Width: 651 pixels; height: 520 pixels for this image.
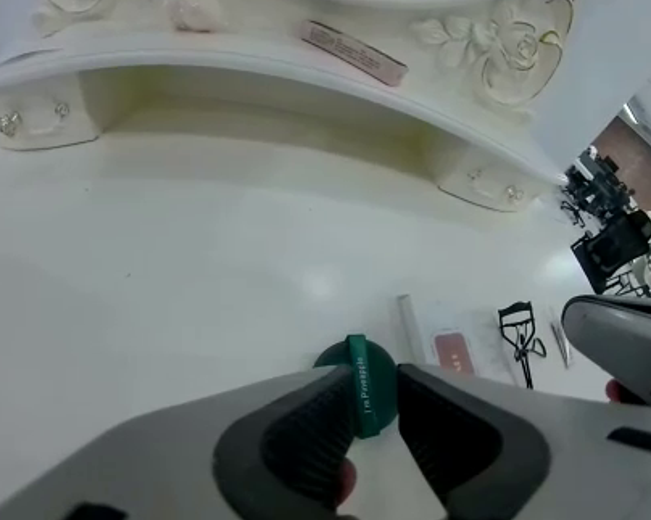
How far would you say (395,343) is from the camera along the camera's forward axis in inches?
6.06

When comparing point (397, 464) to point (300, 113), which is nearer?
point (397, 464)

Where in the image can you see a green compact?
[363,371]

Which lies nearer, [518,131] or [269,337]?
[269,337]

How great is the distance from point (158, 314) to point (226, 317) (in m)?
0.041

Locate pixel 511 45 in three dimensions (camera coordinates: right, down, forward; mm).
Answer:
(208, -259, 174)

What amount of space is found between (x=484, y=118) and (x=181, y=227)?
0.336 meters

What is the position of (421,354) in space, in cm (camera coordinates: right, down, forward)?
(5.9, 6.2, 14.2)

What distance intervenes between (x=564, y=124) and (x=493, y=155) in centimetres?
32.9

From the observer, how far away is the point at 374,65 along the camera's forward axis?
0.568 ft

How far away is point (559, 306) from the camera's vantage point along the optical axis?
0.692ft

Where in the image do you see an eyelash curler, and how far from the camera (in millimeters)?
(518,334), 167 millimeters

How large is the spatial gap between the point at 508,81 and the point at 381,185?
246mm

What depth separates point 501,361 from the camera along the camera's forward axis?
159 millimetres

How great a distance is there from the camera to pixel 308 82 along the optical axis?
16.4cm

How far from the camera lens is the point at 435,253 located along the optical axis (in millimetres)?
209

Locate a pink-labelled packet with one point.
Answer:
(453,350)

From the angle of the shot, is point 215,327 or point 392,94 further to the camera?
point 392,94

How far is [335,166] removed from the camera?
0.244 metres

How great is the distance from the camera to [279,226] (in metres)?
0.187
